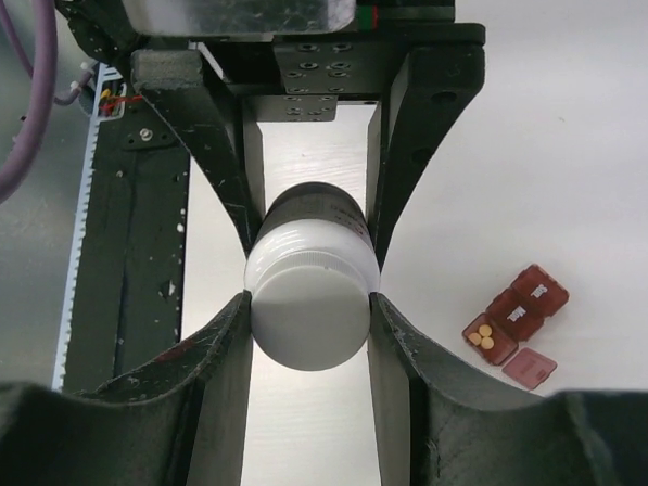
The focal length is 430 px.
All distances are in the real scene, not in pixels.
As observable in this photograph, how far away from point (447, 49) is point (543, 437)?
0.349 feet

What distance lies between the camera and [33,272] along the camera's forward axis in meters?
0.456

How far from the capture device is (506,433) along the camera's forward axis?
4.6cm

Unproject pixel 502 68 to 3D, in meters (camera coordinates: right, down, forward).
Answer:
(0.183, -0.180, 0.436)

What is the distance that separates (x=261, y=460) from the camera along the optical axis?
0.363m

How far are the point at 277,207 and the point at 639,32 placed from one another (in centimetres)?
45.9

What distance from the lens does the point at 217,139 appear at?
149 millimetres

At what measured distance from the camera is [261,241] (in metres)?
0.155

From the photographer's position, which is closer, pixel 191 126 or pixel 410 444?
pixel 410 444

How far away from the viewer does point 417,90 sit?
12.3 centimetres

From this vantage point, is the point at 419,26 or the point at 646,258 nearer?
the point at 419,26

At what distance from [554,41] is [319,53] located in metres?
0.418

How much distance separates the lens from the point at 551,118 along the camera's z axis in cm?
41.0

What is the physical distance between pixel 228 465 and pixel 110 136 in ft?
1.597

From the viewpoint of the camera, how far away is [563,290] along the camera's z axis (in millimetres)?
340

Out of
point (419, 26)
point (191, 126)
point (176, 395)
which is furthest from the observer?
point (191, 126)

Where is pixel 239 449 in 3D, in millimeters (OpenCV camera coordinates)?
(-23, 56, 115)

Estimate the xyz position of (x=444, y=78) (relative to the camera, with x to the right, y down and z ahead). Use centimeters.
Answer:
(3.4, -4.6, 12.0)

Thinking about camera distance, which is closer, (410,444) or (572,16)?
(410,444)

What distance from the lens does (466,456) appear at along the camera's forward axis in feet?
0.182

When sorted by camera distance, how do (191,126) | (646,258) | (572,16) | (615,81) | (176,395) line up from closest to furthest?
(176,395) → (191,126) → (646,258) → (615,81) → (572,16)

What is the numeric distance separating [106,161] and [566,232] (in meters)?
0.483

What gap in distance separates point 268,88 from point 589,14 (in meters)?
0.439
